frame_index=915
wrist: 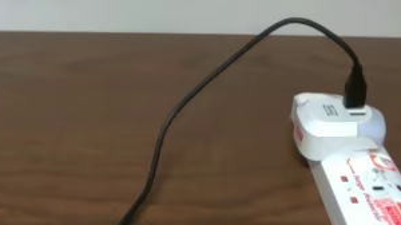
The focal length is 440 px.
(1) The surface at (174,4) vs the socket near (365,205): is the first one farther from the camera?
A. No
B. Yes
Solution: B
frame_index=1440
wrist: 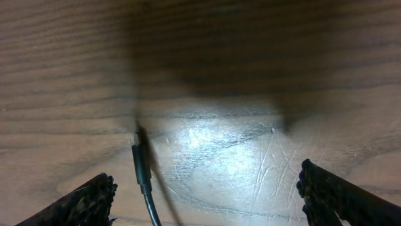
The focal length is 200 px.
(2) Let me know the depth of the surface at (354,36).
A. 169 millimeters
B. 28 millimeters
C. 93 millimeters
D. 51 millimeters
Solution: C
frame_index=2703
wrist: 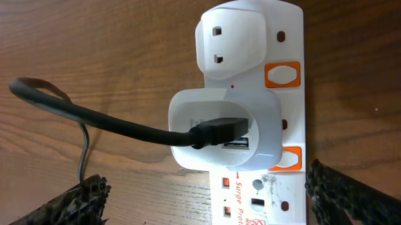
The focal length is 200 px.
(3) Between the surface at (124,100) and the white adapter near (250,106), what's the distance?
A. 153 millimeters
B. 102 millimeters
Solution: A
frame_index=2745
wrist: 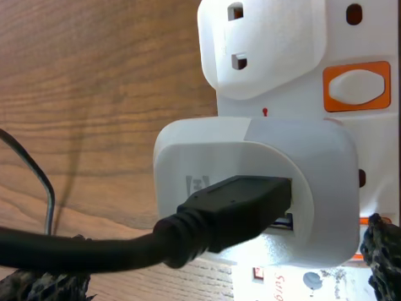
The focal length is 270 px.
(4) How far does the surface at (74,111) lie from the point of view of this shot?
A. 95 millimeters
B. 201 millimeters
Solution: B
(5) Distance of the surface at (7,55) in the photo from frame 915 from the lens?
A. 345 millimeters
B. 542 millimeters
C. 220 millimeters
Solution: B
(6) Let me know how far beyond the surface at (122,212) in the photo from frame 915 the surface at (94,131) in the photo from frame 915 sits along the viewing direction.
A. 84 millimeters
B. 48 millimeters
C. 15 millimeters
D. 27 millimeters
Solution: A
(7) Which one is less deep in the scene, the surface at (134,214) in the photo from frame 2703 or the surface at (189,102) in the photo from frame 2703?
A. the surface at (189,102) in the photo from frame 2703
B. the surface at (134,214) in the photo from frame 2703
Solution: A
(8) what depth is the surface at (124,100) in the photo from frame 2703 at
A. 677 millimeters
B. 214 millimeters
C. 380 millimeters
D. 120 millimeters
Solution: B
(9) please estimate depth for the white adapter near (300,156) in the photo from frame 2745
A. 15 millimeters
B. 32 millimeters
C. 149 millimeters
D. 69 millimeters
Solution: D
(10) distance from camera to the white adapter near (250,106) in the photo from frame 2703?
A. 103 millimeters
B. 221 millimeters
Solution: A
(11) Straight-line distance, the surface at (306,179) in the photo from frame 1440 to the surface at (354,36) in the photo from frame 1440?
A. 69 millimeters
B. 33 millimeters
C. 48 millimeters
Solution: A
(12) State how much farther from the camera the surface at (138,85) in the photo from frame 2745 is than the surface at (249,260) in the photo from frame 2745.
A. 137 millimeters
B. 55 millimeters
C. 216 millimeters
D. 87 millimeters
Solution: D
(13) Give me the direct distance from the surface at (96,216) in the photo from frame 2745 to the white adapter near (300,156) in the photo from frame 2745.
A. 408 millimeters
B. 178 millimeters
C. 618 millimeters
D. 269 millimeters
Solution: B
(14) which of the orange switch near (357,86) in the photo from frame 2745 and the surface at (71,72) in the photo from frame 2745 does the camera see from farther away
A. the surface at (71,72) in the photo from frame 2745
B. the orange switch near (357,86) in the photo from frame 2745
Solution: A
